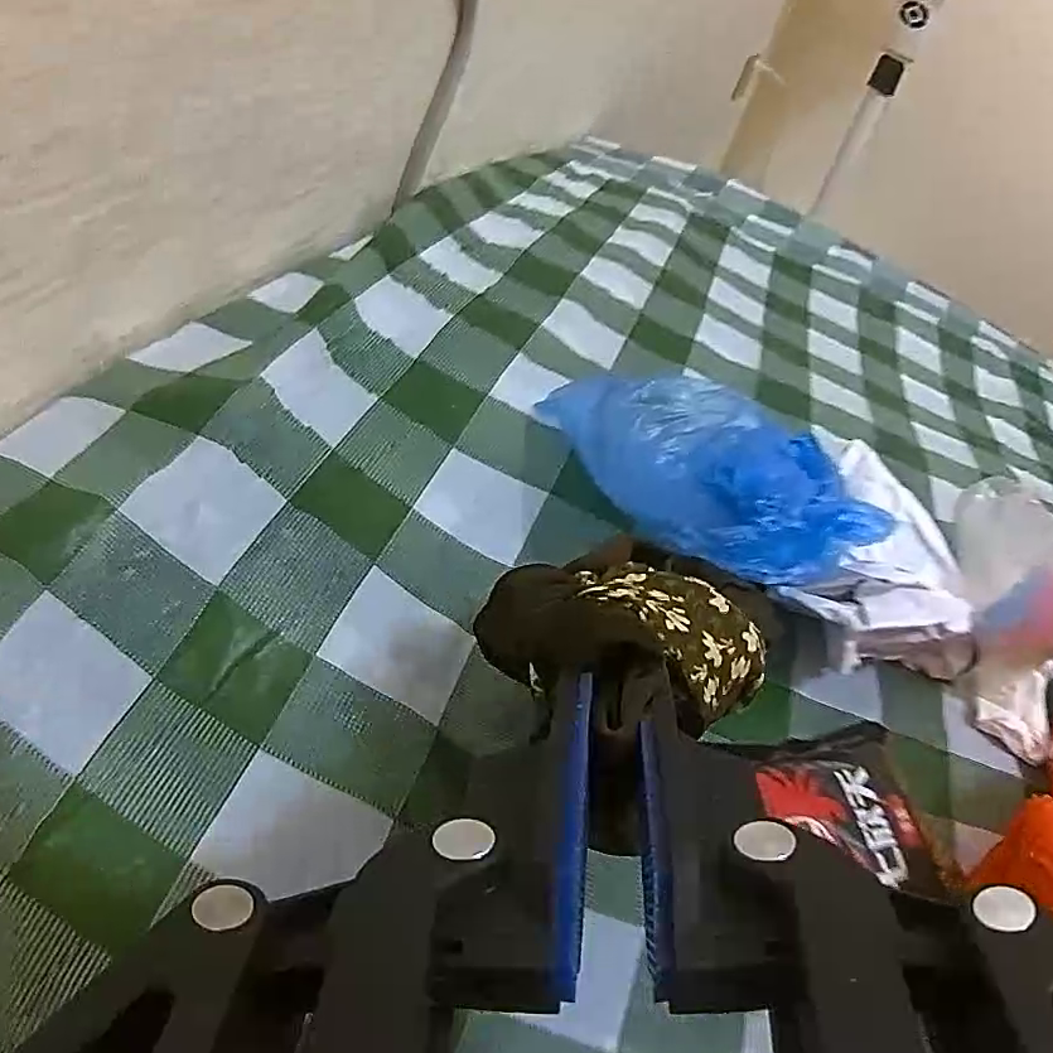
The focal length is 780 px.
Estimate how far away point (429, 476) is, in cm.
22.2
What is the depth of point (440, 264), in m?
0.296
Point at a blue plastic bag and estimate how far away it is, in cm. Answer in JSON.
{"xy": [710, 477], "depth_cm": 21.5}
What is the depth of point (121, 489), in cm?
15.9
